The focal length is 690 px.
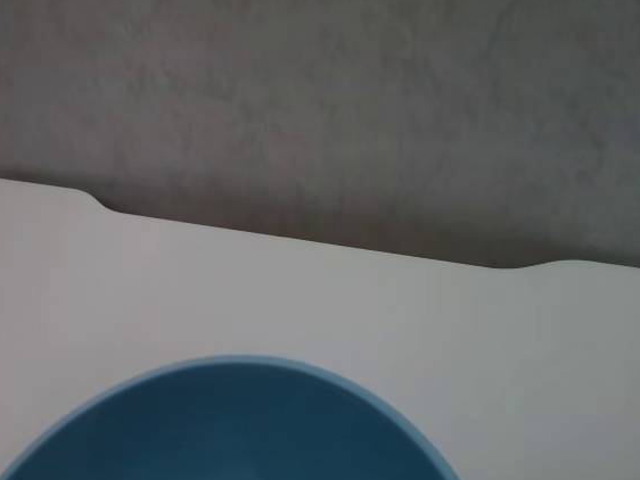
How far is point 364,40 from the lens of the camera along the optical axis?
455 millimetres

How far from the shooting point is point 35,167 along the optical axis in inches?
25.09

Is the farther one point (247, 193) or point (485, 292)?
point (247, 193)

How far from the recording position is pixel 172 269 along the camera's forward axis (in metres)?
0.510

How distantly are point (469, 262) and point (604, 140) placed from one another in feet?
0.441

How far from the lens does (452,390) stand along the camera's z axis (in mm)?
399

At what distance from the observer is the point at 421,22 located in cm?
43.6

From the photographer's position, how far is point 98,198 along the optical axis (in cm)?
63.1

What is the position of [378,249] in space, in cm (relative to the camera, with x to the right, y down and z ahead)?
(4.7, 0.8, 55.1)

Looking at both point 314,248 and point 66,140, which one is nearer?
point 314,248

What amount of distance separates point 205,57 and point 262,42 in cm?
4.9

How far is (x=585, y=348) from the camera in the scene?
0.422 m

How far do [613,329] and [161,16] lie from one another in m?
0.372

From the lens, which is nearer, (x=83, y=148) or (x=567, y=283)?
(x=567, y=283)

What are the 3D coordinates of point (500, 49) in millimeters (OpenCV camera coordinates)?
(111, -117, 430)

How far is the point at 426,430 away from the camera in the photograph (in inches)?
14.79

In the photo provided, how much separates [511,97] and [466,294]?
0.132 m

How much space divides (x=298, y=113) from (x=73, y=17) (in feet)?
0.618

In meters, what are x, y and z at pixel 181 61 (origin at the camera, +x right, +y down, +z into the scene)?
(-0.102, -0.132, 0.514)

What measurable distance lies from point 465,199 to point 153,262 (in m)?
0.236

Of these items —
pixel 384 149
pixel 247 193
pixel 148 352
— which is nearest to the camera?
pixel 148 352

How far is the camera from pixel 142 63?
1.728 feet

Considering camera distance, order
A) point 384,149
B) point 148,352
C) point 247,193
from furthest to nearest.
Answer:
1. point 247,193
2. point 384,149
3. point 148,352
